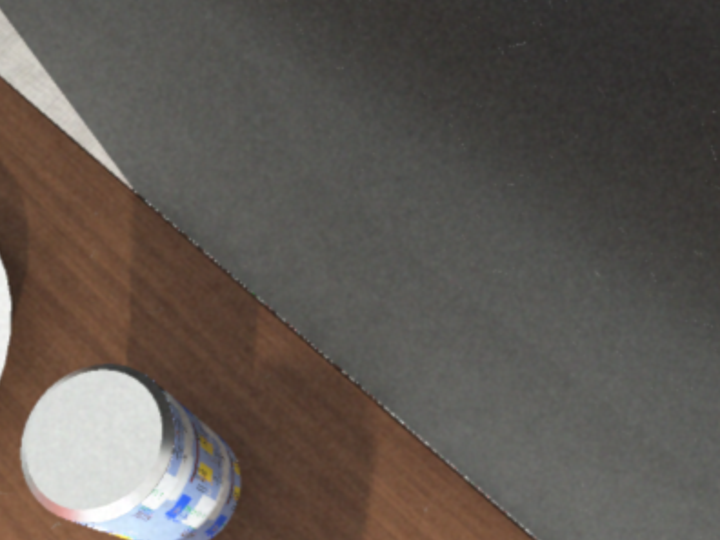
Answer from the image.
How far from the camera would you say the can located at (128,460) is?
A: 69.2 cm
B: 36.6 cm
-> B
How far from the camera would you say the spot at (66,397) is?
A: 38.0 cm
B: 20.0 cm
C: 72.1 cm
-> A
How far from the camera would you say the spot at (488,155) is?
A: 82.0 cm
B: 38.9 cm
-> B
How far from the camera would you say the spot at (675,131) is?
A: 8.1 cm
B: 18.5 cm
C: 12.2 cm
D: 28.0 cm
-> D
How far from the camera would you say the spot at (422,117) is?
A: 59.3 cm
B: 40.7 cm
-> B
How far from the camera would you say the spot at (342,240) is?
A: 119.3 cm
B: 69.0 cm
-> B
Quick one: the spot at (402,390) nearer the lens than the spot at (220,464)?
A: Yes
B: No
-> B
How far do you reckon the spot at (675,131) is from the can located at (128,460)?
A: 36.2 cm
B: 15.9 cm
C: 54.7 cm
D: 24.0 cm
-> D
